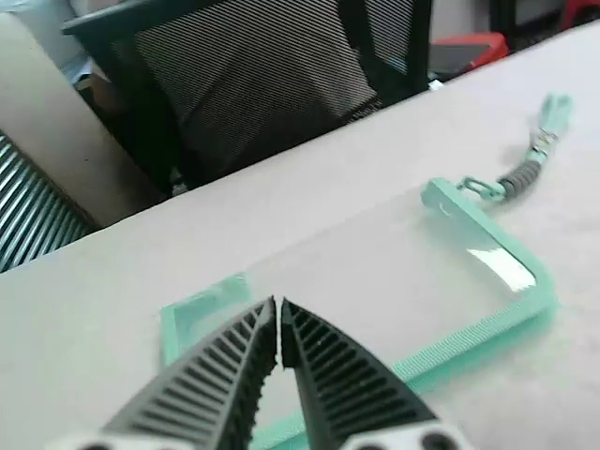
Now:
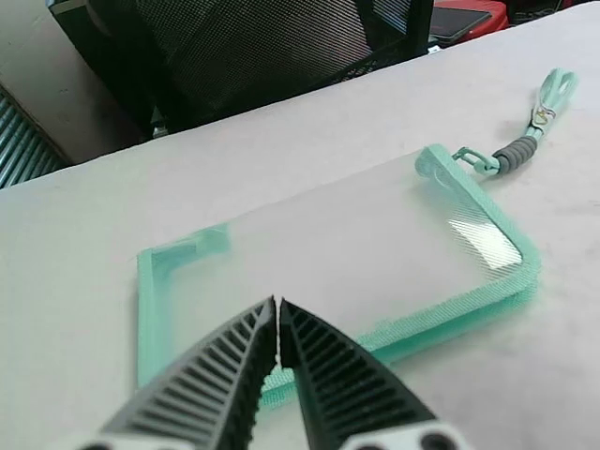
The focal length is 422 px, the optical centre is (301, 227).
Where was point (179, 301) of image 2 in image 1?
hidden
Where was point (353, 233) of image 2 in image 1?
[367, 270]
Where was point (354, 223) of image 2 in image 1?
[367, 260]
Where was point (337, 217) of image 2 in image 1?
[349, 255]
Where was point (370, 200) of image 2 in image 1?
[381, 235]
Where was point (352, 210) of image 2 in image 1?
[364, 247]
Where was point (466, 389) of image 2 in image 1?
[492, 419]
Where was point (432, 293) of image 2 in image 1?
[449, 323]
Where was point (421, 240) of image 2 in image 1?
[433, 271]
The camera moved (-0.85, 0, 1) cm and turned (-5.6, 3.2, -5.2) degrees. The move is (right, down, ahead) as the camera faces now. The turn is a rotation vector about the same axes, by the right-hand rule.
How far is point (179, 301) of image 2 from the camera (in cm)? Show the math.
Same point in image 1: hidden, so can't triangulate
Depth by eye ≈ 29.8 cm
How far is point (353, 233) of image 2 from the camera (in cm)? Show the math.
Same point in image 1: (367, 270)
Lens distortion: small
Corrected for the turn = (367, 270) rotated by (5.6, -3.2, 5.2) degrees = (340, 233)
Parallax in x = 340 − 353 = -13 px
Pixels from centre = 340 − 301 = 39 px
Depth = (focal length × move right − pixels from centre × move ahead) / parallax = (422 × (-0.85) − 39 × 1) / (-13) = (-358.7 − 39) / (-13) = -397.7 / (-13) = 30.6 cm
